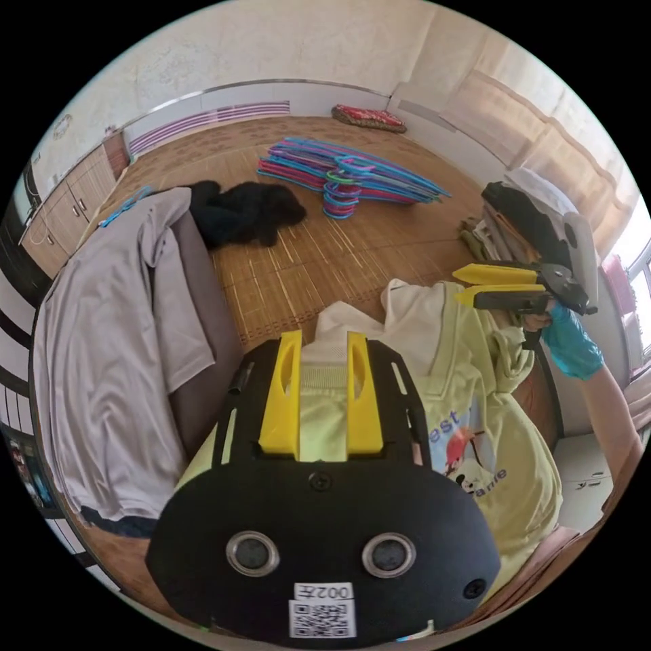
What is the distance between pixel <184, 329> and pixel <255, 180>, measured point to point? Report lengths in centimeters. Around 51.4 cm
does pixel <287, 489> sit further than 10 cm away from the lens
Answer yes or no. No
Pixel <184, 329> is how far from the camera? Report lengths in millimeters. Around 213 mm
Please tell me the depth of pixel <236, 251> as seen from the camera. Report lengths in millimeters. Around 327 mm
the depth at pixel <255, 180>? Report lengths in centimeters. Around 45.0 cm
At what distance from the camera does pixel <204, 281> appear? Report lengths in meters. Around 0.253 m
